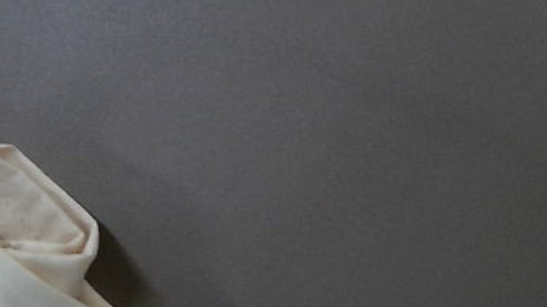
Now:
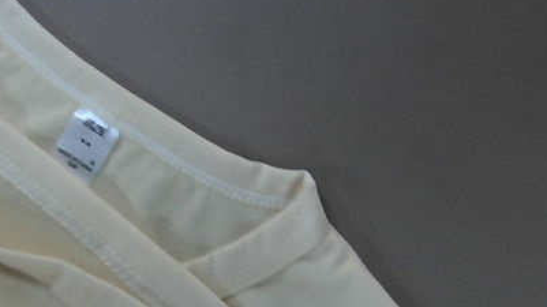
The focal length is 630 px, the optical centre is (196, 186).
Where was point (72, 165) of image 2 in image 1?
out of view
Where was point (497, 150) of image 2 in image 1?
out of view
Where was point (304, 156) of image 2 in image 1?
out of view
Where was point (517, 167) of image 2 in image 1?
out of view
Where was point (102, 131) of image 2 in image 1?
out of view
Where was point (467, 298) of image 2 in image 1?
out of view
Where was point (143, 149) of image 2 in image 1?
out of view
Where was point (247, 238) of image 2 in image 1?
out of view
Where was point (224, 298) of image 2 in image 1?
out of view
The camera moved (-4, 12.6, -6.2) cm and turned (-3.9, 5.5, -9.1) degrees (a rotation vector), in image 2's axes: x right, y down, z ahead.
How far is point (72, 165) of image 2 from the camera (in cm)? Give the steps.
Match in image 1: out of view, so can't triangulate
Estimated depth ≈ 25.7 cm
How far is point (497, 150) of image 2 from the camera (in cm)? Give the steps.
Match in image 1: out of view, so can't triangulate
Estimated depth ≈ 23.3 cm
